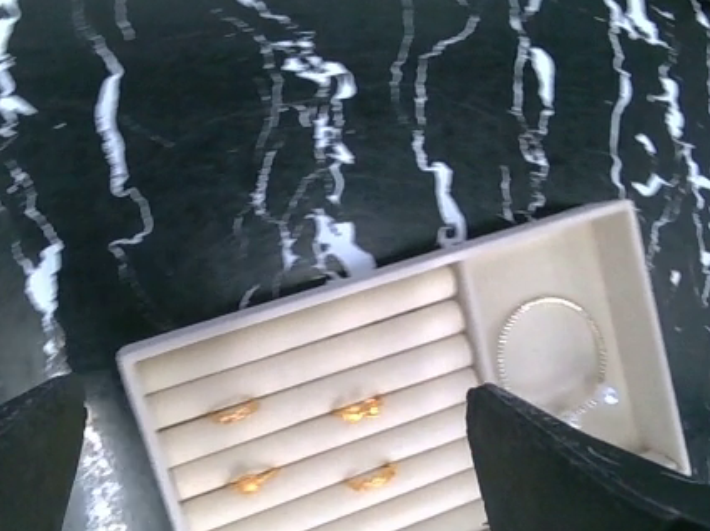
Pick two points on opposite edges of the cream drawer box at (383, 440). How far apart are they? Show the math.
Physical size ≈ 22.7 cm
Edges: (168, 509), (664, 351)
Apparent size = √((664 − 168)² + (509 − 351)²) = 521 px
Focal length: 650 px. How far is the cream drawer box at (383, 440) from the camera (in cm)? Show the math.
Distance = focal length × physical size ÷ apparent size = 650 × 22.7 ÷ 521 = 28.3 cm
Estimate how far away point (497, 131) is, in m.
0.30
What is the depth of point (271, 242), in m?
0.28
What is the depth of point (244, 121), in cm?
27.5
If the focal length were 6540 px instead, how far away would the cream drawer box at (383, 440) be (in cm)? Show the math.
Distance = focal length × physical size ÷ apparent size = 6540 × 22.7 ÷ 521 = 284.9 cm
